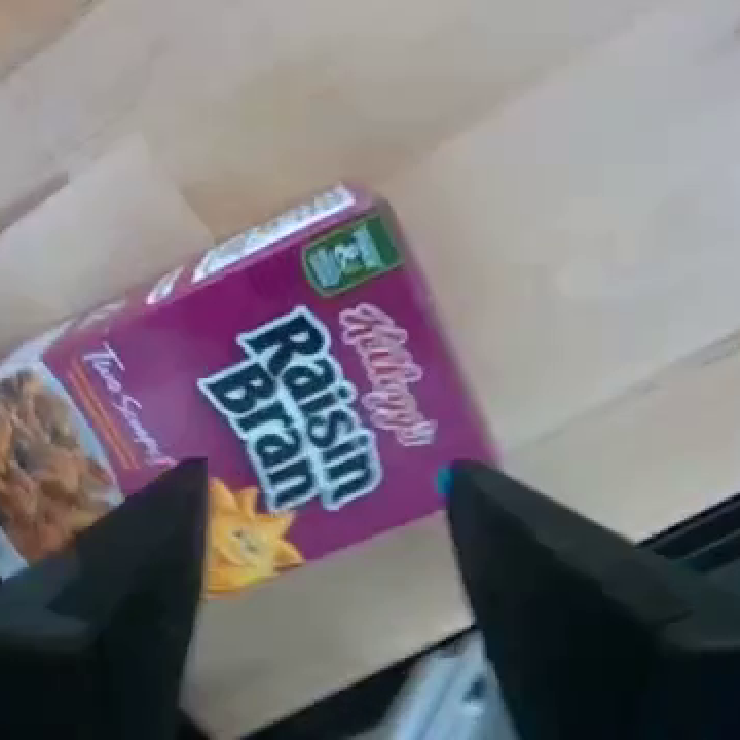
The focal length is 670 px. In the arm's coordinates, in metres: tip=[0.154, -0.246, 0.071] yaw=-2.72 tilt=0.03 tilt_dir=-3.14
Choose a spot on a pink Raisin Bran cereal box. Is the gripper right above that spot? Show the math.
Pink Raisin Bran cereal box: at (212, 420)
Going straight down, the gripper lands at: (317, 390)
Error right in the picture ≈ -0.024 m
Error up in the picture ≈ -0.007 m
Picture right, in the arm's axes = (cos(yaw), sin(yaw)) = (cos(-2.72), sin(-2.72)) = (-0.912, -0.409)
Picture up, in the arm's axes = (-sin(yaw), cos(yaw)) = (0.409, -0.912)
Move = error right · picture right + error up · picture up = -0.024 · (-0.912, -0.409) + (-0.007) · (0.409, -0.912) = (0.019, 0.016) m
Target = tip + move = (0.154, -0.246) + (0.019, 0.016) = (0.173, -0.230) m
Length of the move = √(0.019² + 0.016²) = 0.025 m
Lined up (within 0.02 m)? 0.025 ≥ 0.02, so no
